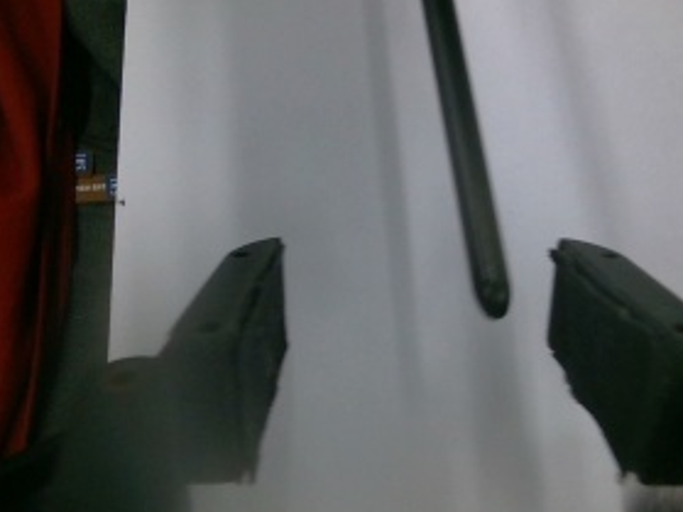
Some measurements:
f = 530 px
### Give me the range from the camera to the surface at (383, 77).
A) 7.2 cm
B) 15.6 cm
B) 15.6 cm

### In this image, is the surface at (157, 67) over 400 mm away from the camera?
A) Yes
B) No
B) No

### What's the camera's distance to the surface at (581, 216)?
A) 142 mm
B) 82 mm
A) 142 mm

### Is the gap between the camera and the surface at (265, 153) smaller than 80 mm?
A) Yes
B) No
B) No

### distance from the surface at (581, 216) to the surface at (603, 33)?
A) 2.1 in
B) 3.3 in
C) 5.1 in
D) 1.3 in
A) 2.1 in

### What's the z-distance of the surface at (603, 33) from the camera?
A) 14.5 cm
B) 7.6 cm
A) 14.5 cm

